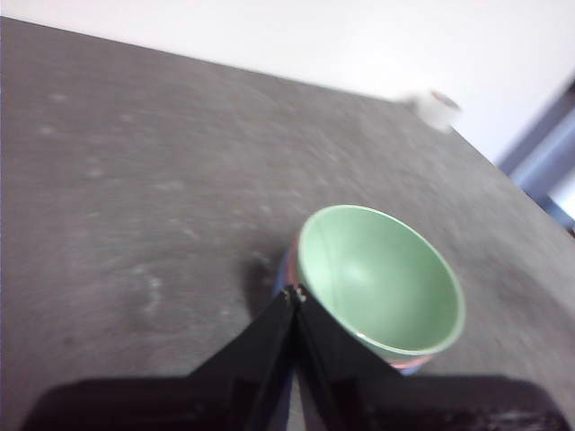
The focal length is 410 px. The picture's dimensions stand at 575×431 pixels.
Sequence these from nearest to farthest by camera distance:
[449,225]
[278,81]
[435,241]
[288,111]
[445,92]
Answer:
[435,241]
[449,225]
[288,111]
[278,81]
[445,92]

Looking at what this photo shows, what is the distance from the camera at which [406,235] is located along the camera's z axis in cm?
39.8

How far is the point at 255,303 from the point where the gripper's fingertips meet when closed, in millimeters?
282

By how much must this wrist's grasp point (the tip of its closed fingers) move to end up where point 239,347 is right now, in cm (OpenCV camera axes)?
(-1.2, 0.2, -4.2)

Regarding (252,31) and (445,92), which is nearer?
(252,31)

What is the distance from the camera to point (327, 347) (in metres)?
0.09

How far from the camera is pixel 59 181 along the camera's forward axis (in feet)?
1.37

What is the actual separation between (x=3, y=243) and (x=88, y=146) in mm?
167

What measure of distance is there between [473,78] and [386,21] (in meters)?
0.40

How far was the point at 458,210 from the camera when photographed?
0.76 meters

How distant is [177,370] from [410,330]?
20.6 cm

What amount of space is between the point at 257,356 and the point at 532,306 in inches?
25.93

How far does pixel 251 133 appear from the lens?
2.145 ft

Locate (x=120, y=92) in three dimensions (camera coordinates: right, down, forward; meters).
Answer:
(-0.248, -0.177, 0.585)

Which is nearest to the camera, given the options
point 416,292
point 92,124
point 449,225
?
point 416,292

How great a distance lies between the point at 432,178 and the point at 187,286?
59.5 cm

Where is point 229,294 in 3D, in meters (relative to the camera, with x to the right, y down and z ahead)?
(-0.064, 0.077, 0.401)

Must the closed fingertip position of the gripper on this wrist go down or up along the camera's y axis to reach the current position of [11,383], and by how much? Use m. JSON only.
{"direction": "down", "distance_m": 0.086}

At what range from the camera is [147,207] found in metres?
0.44

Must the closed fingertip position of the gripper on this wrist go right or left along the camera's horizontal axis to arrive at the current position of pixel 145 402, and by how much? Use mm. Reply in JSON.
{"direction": "left", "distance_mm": 19}

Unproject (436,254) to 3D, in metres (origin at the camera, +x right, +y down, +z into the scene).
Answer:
(0.133, 0.036, 0.384)

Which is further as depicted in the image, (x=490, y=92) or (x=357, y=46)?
(x=490, y=92)

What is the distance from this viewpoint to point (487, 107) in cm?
126.4

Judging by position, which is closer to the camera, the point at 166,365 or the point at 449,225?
the point at 166,365

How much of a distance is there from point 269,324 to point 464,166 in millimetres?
948

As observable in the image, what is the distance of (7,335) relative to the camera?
294 mm

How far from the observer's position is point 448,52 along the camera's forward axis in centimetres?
102.8
